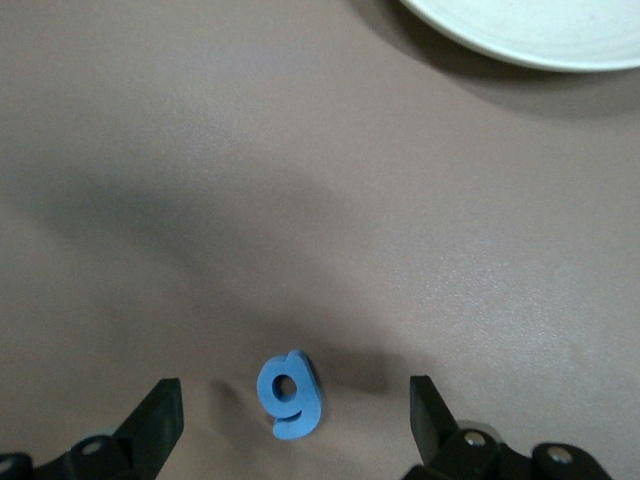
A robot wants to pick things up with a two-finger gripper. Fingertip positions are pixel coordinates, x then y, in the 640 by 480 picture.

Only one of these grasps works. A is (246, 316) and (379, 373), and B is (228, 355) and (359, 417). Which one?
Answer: B

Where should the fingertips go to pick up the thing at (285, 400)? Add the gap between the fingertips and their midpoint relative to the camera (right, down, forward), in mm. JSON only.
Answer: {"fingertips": [[241, 412], [341, 372]], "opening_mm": 47, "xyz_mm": [-13, 65, 165]}

